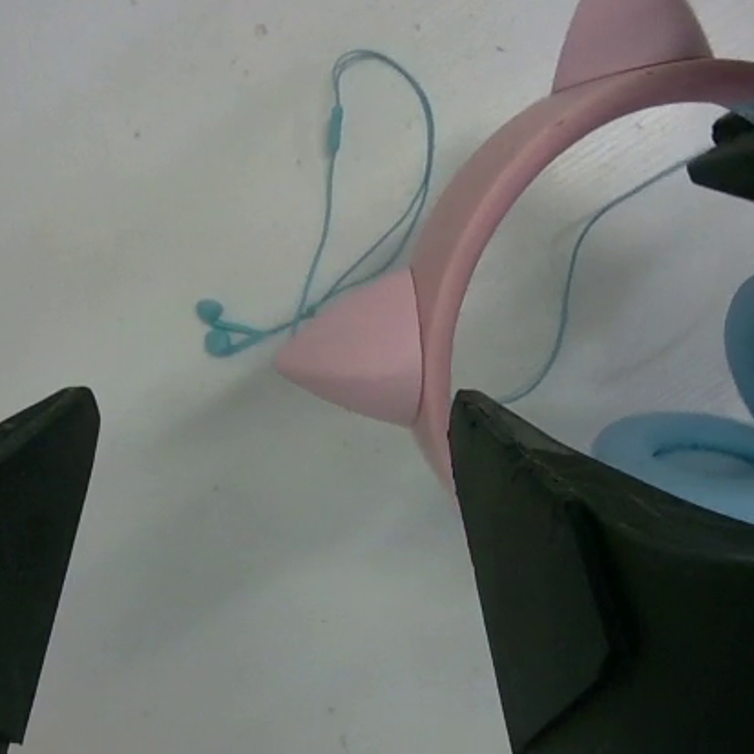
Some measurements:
Scanning the picture left to right like English text, which would you reach first, the pink headband or the pink cat ear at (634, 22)? Answer: the pink headband
After rotating the image 180 degrees, is the pink cat ear on the right or left of the pink headband? Answer: left
Which of the pink headband or the pink cat ear survives longer if the picture is cropped downward from its top? Answer: the pink headband
Going from the bottom of the image toward the top, which do you get to later: the pink headband or the pink cat ear? Answer: the pink cat ear
